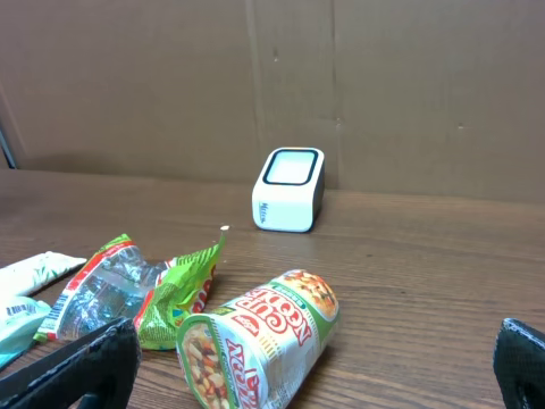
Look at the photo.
Aiming the end effector at the instant noodle cup at <251, 345> requires, in the camera image, a move down.
The small barcode at <24, 307> lies at roughly 0.349 metres from the camera.
Lining my fingers up with the small barcode at <24, 307> takes a sideways move of 0.279 metres to the left.
Aligning the TCP with the instant noodle cup at <251, 345> requires a shift to the left.
From where the picture was taken, the instant noodle cup at <251, 345> is about 0.230 metres away.
